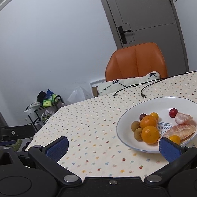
Between the white plate at x=194, y=107 and the patterned tablecloth at x=94, y=130, the more distant from the lens is the patterned tablecloth.
Between the surface at x=54, y=96 and the orange chair at x=135, y=62, the more distant from the lens is the surface at x=54, y=96.
Between the surface at x=156, y=60 and the surface at x=113, y=112, the more distant from the lens is the surface at x=156, y=60.
Between the surface at x=129, y=104 and the surface at x=94, y=3, the more distant from the lens is the surface at x=94, y=3.
Between the surface at x=82, y=20 and the surface at x=19, y=132, the more distant from the lens is the surface at x=82, y=20.
